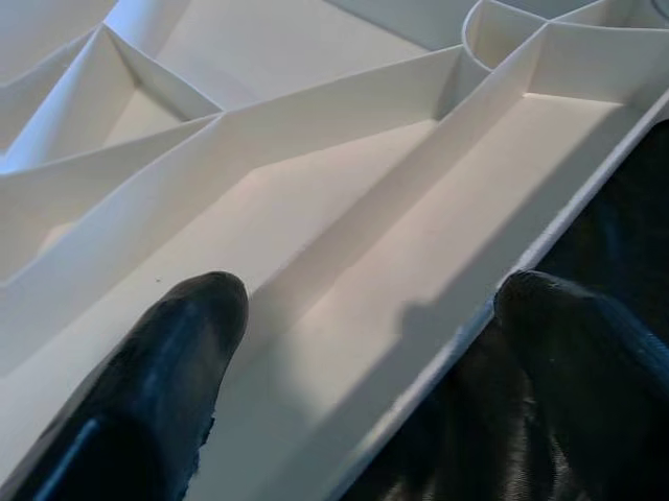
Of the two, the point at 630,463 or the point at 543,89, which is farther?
the point at 543,89

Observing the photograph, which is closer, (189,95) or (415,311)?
(415,311)

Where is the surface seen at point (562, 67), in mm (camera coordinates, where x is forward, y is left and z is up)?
(168, -87, 71)

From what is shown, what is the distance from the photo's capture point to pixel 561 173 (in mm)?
160

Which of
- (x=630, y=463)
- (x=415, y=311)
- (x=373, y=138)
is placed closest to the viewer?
(x=630, y=463)

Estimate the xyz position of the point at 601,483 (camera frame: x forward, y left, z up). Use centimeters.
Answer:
(6.9, -4.2, -3.9)

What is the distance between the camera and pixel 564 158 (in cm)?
16.3

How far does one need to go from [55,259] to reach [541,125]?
0.186 m

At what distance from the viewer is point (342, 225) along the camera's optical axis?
0.142m

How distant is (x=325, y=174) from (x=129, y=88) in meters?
0.134

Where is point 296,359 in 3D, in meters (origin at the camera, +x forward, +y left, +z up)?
(0.138, 0.015, -0.036)

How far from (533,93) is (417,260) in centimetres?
8.8

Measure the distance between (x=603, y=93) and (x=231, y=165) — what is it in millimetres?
153

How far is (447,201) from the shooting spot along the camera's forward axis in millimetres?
155

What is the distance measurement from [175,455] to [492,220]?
0.418 ft

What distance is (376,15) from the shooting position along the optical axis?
8.38 inches

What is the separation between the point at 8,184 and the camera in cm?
16.3

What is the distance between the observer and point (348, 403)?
0.127m

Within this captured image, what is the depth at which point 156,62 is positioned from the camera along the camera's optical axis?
0.214 m

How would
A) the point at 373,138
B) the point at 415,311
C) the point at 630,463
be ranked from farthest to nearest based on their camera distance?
the point at 373,138
the point at 415,311
the point at 630,463

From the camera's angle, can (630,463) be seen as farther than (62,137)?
No

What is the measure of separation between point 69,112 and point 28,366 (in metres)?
0.126

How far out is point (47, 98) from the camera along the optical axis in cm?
20.1
